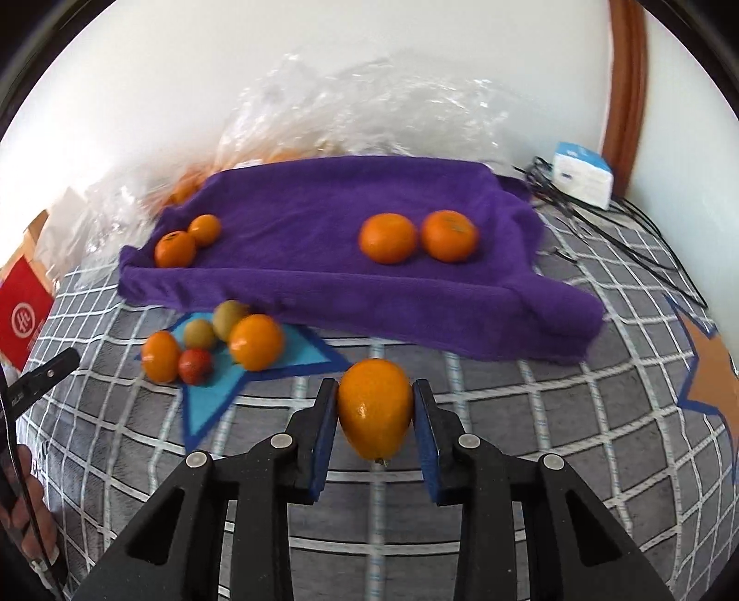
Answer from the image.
please estimate depth for the spot at pixel (395, 351)
16.2 cm.
What's the z-distance of the spot at pixel (538, 469) from the camera?
6.1 cm.
The spot at pixel (574, 414) is how far from the camera?
12.1 cm.
How much distance separates the camera from the spot at pixel (448, 376)?
14.9 cm.
need distance the spot at pixel (574, 414) to the spot at pixel (395, 351)
11.2 cm.
For this image, is the spot at pixel (582, 323) less than 20 cm away from the camera?
Yes.
Work out how far the spot at pixel (430, 314) is from the spot at pixel (448, 376).
3.5 cm.
